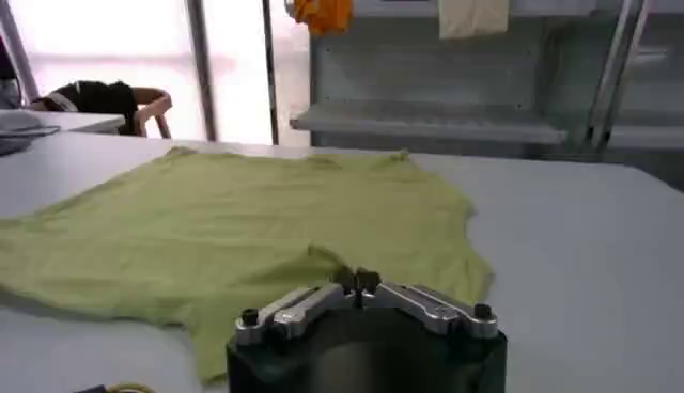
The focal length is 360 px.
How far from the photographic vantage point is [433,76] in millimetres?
1449

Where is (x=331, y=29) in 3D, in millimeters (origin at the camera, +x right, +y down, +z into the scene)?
(-45, -543, 1101)

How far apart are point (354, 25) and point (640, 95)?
3.658ft

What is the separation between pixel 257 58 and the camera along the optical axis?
1.807 m

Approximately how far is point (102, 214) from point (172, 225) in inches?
4.22

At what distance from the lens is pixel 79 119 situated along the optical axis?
959mm

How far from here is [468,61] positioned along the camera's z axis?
1.401m

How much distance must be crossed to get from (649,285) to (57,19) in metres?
2.778

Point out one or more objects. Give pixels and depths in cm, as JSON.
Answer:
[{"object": "T-shirt", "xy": [236, 218], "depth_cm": 41.5}]

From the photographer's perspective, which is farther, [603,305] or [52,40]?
[52,40]

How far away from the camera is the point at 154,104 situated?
63.05 inches

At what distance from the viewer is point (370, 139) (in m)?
1.569

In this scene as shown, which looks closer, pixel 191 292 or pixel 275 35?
pixel 191 292

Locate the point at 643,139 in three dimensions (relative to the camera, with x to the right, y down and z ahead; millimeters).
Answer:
(905, -194, 1064)

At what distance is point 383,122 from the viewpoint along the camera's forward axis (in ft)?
3.917

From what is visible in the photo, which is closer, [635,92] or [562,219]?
[562,219]

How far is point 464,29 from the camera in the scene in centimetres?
103.5

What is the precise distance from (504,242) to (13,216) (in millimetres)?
575
